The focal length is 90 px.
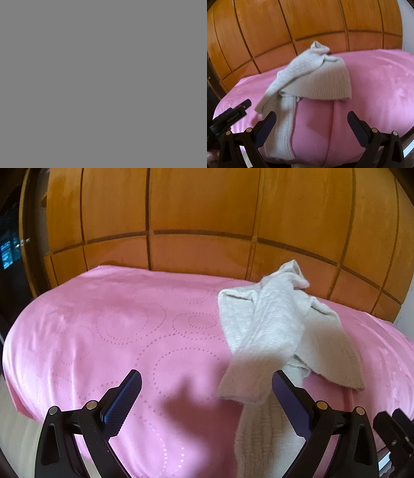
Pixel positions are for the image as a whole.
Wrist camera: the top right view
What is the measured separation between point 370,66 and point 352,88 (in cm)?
19.1

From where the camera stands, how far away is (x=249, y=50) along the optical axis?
0.563 meters

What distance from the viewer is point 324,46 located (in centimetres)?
58.3

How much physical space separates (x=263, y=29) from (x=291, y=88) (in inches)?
21.21

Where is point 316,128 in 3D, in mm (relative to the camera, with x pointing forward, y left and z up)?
(186, -13, -104)

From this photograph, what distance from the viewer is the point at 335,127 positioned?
0.567ft

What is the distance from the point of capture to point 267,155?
5.60 inches

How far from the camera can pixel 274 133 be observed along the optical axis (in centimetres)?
19.0

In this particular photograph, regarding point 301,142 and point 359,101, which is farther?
point 359,101

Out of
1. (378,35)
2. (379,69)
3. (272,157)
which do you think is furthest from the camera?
(378,35)

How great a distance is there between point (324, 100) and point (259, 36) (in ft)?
2.106

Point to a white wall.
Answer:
(409, 29)

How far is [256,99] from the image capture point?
0.362 m

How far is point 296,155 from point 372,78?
0.344 m

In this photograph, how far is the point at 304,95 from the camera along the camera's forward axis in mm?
255

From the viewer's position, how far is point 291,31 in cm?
51.3

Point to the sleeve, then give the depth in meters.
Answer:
[281,129], 0.196 meters

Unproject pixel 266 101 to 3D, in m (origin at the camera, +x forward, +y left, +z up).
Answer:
(0.213, 0.119, -0.047)
